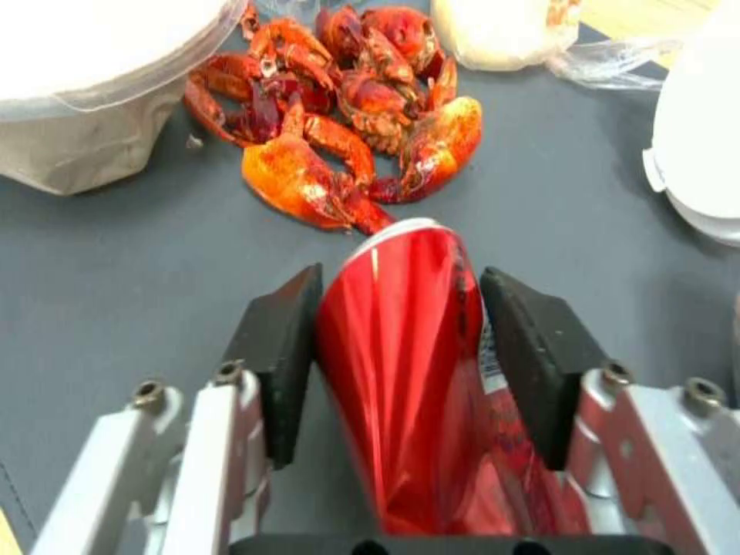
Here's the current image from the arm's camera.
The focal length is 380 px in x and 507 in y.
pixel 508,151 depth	19.8 cm
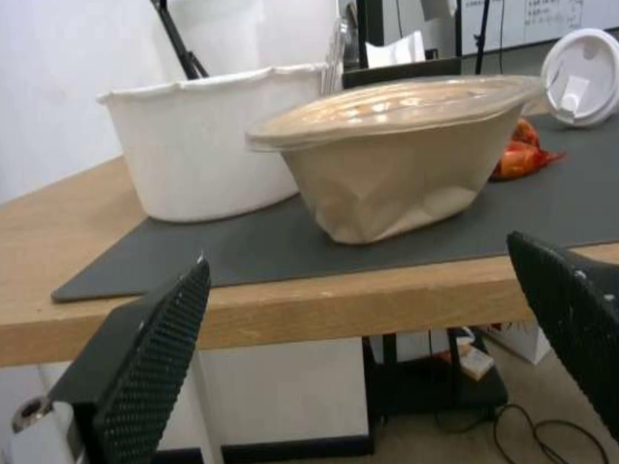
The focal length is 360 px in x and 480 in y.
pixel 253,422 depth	109.4 cm
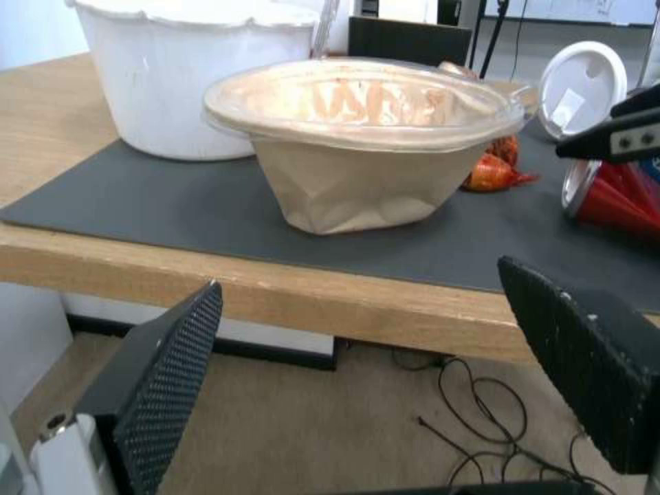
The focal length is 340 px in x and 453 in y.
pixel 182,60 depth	24.9 cm
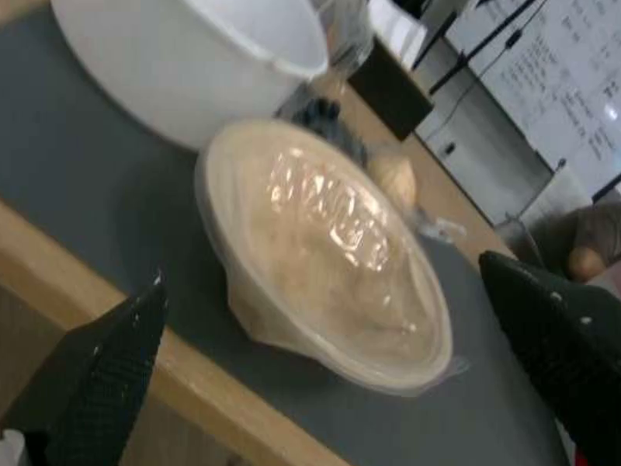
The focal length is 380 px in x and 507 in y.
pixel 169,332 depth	20.8 cm
